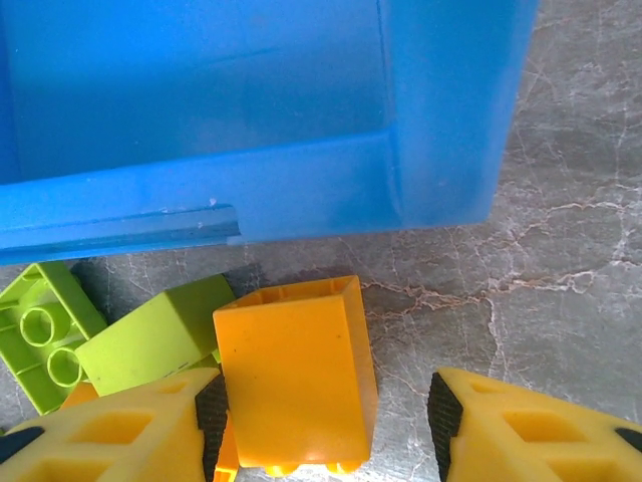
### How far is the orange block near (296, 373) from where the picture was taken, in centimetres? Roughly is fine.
9 cm

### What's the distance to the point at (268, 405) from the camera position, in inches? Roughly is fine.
4 in

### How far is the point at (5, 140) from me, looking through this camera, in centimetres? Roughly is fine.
13 cm

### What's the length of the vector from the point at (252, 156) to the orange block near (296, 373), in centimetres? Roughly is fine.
5 cm

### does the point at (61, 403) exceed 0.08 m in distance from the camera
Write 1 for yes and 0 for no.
1

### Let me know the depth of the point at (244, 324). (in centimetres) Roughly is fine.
9 cm

